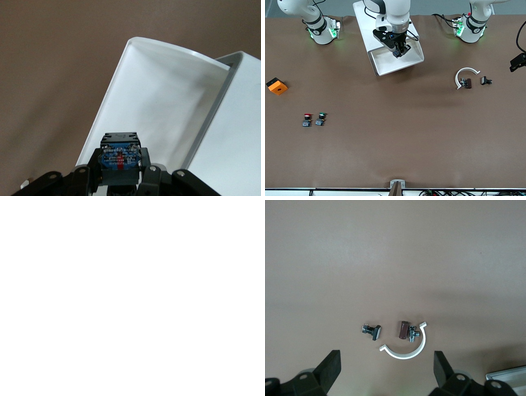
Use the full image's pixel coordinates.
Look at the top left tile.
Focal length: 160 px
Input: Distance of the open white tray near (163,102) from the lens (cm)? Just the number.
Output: 23.4
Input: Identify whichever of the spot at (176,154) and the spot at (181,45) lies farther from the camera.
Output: spot at (181,45)
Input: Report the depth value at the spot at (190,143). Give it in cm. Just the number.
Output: 21.0
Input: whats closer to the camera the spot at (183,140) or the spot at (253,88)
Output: spot at (253,88)
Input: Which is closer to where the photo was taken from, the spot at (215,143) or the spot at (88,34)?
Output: spot at (215,143)
